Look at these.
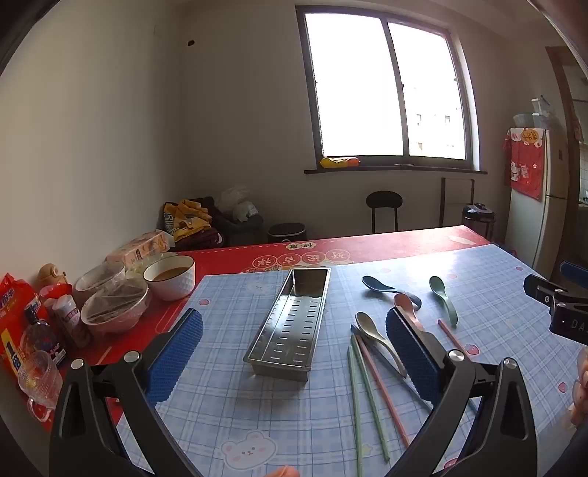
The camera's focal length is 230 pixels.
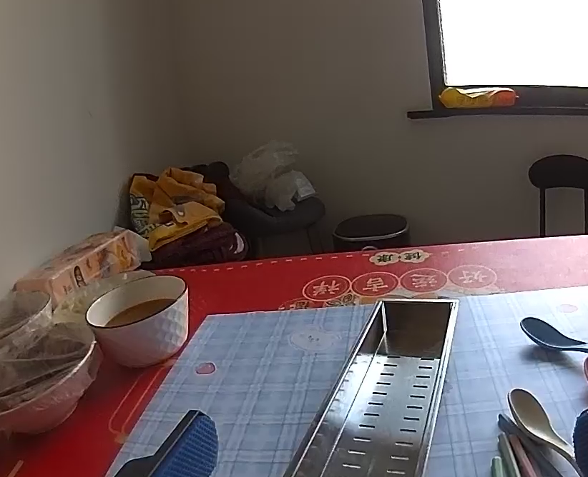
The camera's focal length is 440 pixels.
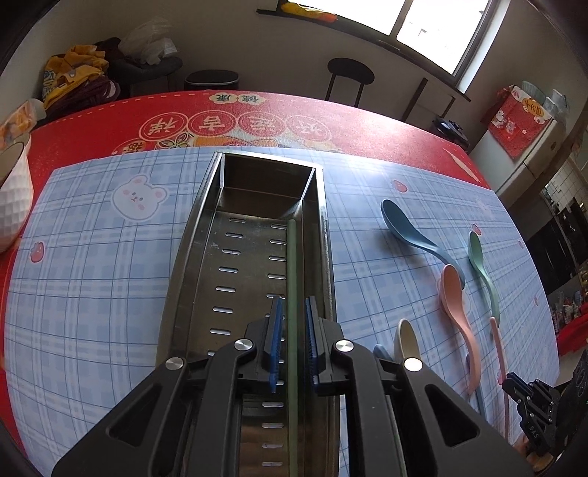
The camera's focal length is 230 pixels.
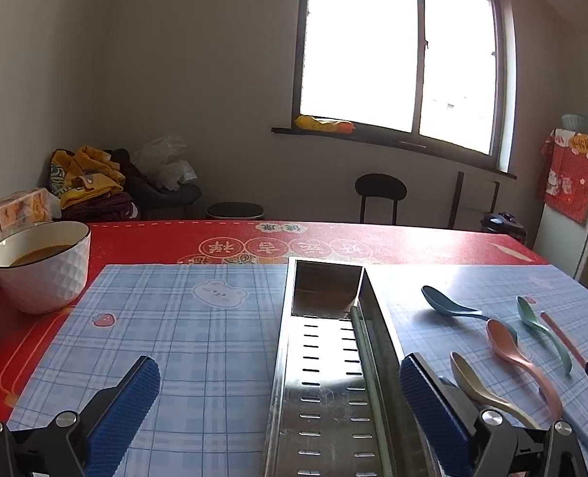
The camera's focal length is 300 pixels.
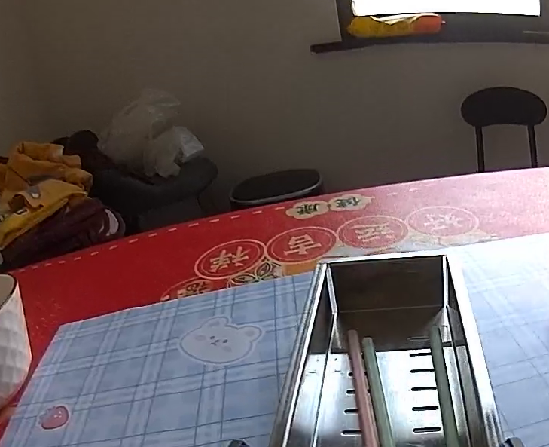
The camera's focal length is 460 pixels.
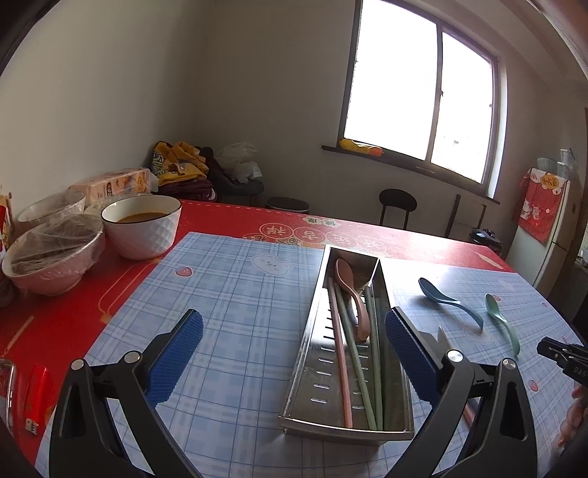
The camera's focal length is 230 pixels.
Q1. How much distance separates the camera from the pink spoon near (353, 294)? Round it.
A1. Looks like 28cm.

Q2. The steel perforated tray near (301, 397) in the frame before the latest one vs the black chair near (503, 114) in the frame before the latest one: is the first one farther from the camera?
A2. No.

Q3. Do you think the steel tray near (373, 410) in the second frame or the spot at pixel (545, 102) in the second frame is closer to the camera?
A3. The steel tray near (373, 410) in the second frame is nearer.

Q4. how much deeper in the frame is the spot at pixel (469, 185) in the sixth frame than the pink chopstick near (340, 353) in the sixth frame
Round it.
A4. Approximately 115cm.

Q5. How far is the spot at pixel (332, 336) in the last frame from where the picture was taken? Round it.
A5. The depth is 24cm.

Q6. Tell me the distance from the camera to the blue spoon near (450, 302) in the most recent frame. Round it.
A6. Looks like 29cm.

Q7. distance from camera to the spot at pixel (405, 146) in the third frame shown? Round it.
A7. Roughly 39cm.

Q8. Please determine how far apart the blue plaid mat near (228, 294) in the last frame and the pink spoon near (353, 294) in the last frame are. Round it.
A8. Close to 16cm.

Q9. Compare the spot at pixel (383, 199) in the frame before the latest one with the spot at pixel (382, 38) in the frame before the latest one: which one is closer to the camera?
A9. The spot at pixel (383, 199) in the frame before the latest one is nearer the lens.

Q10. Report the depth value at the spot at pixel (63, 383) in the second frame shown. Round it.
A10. About 41cm from the camera.

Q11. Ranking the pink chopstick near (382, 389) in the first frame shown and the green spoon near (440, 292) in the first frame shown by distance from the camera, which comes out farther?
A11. The green spoon is deeper.

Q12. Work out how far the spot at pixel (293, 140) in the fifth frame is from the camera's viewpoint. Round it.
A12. Its depth is about 128cm.

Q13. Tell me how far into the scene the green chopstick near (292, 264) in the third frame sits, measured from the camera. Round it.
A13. About 18cm from the camera.

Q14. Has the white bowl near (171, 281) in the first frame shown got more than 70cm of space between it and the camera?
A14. No.

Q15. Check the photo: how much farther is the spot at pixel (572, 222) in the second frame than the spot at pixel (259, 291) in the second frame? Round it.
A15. 60cm more distance.

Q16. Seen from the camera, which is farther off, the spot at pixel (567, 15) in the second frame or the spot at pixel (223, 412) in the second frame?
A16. The spot at pixel (567, 15) in the second frame is further.

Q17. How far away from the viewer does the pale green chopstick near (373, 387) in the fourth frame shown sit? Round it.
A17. Around 22cm.

